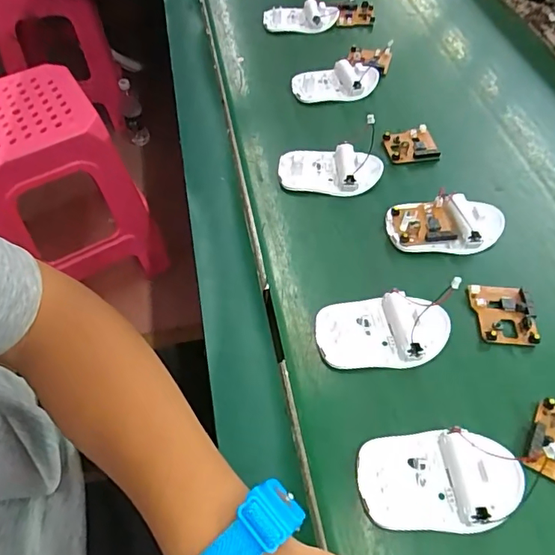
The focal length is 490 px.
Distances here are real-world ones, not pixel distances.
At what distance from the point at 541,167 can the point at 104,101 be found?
4.851 feet

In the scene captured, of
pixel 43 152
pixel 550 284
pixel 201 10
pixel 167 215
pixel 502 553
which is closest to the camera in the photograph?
pixel 502 553

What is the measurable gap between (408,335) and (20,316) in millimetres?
264

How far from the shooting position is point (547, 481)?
328 millimetres

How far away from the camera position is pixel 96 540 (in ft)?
1.33

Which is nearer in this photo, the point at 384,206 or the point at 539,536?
the point at 539,536

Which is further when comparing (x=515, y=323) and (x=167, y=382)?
(x=515, y=323)

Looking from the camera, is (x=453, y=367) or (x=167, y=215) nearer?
(x=453, y=367)

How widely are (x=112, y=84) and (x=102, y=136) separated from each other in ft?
2.19

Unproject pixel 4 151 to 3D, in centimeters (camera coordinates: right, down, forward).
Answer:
(-55.0, -25.4, 95.2)

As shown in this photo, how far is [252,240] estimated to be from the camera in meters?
0.44

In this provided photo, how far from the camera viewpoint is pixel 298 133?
583 mm

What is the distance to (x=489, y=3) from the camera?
0.70 meters

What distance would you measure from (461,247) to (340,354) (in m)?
0.15

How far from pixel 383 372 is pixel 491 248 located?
157 mm

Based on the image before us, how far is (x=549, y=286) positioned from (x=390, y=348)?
0.15 meters

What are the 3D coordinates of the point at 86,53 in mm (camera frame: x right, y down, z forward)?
(-610, -715, 1507)

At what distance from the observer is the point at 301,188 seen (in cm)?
47.3

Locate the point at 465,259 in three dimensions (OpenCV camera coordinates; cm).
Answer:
(15.9, -1.6, 42.9)

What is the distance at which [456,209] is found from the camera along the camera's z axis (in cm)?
43.8

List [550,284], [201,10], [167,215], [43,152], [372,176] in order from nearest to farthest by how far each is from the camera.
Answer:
1. [550,284]
2. [372,176]
3. [201,10]
4. [43,152]
5. [167,215]

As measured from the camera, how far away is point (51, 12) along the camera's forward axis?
1.44 metres

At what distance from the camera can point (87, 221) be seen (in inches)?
57.94
